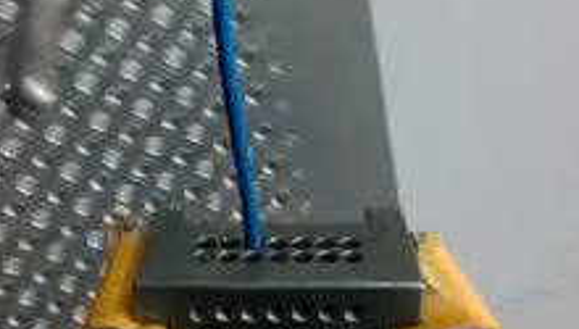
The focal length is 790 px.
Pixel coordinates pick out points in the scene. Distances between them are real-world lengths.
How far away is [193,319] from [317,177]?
28.5 centimetres

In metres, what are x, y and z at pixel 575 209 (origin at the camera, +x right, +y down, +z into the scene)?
(0.482, 0.075, 1.361)

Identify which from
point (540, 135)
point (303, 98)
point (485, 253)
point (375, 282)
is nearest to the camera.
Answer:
point (375, 282)

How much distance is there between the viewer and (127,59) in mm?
343

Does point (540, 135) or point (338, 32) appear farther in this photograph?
point (540, 135)

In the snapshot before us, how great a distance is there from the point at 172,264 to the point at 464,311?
0.043m

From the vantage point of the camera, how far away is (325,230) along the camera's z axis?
0.411ft

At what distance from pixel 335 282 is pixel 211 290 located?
0.017 m

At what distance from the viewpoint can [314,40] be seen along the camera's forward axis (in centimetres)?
36.2

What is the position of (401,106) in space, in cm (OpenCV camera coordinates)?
(16.5, -8.6, 117.1)

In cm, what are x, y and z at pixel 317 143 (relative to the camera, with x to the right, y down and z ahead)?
(1.4, -1.0, 38.8)

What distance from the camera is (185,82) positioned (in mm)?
355

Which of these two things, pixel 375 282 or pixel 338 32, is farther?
pixel 338 32

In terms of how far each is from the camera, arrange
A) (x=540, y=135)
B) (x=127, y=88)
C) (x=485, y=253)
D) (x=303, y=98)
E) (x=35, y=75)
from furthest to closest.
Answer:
(x=485, y=253) → (x=540, y=135) → (x=303, y=98) → (x=127, y=88) → (x=35, y=75)

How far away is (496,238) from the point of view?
1.347m

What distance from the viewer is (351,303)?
4.46 inches

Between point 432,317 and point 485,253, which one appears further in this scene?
point 485,253

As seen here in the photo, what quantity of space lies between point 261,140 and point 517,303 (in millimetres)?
1138

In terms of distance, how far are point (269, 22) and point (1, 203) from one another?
0.147 metres

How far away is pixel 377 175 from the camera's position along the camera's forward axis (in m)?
0.406

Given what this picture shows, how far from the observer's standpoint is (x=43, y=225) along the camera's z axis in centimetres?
37.0

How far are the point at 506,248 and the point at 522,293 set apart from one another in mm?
104

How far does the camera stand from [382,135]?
1.299 ft
